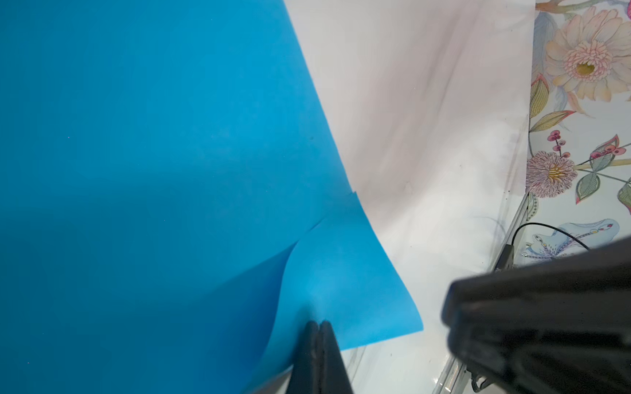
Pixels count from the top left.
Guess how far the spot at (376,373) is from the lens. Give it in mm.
Around 138 millimeters
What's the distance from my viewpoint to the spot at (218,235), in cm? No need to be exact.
Around 7 centimeters
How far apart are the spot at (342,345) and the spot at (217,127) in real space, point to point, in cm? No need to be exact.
Around 9 centimeters
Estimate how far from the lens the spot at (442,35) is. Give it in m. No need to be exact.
Around 0.16 meters
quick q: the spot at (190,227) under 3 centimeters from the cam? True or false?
False
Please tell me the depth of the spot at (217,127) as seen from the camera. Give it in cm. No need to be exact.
Around 6 centimeters
